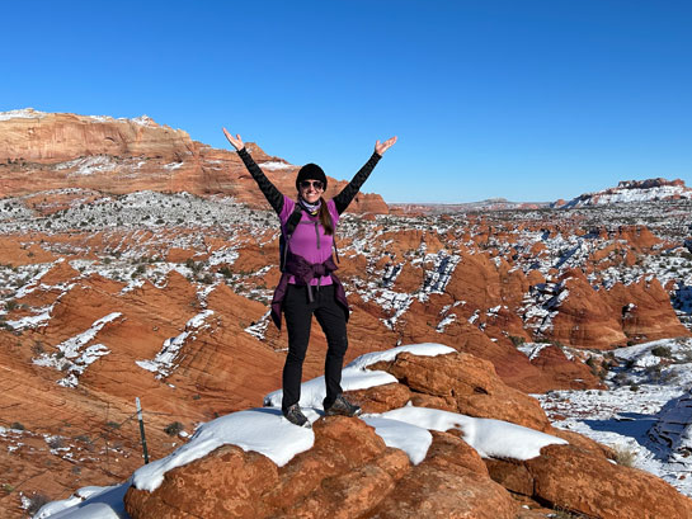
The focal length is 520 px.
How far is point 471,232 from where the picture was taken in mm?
59194

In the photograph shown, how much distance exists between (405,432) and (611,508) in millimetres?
2192

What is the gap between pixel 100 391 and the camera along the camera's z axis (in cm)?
1369

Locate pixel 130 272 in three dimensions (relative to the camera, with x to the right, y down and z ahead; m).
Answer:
(-10.77, 0.63, 26.73)

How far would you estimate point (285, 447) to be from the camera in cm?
455

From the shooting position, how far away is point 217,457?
13.7 ft

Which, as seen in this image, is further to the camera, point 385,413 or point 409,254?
point 409,254

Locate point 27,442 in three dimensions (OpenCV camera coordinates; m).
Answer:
(-5.87, 3.38, 10.04)

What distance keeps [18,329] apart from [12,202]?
2233 inches

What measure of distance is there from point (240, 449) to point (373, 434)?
1334 millimetres

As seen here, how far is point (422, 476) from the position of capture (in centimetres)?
470

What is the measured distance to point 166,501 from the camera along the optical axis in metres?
3.92

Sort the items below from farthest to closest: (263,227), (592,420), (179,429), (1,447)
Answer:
(263,227), (592,420), (179,429), (1,447)

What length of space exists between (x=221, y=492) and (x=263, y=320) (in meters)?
17.7

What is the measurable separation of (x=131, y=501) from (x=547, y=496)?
3.96 metres

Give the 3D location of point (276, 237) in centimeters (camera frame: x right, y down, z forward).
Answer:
(-585, -184, 4449)

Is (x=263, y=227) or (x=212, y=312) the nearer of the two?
(x=212, y=312)

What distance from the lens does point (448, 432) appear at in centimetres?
611

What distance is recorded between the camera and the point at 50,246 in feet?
129

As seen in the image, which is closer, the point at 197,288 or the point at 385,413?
the point at 385,413

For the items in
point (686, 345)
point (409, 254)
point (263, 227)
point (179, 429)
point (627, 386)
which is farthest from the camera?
point (263, 227)

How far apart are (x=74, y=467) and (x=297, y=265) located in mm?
7469

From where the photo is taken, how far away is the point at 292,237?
178 inches
